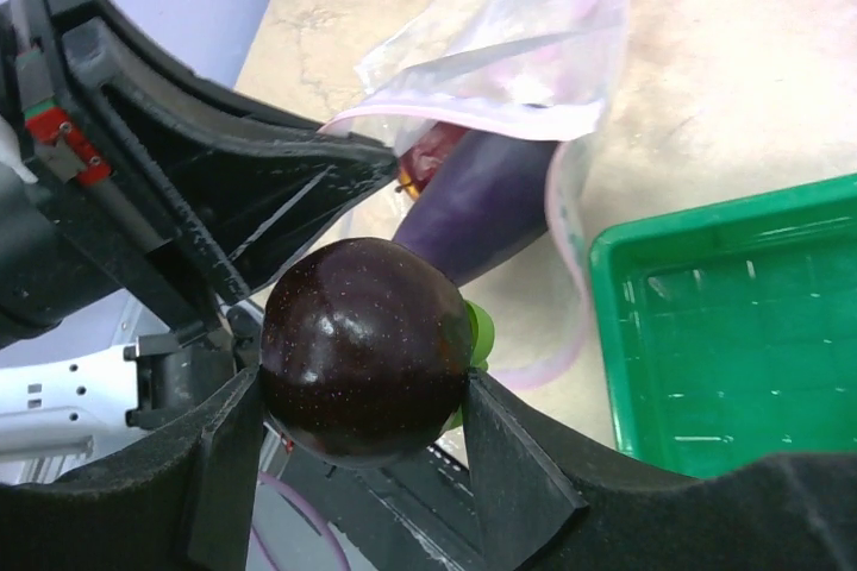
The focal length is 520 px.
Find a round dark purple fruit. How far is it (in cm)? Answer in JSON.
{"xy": [363, 346], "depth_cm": 12.3}
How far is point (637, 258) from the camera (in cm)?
30.6
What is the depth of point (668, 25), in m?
0.34
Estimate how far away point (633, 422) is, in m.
0.27
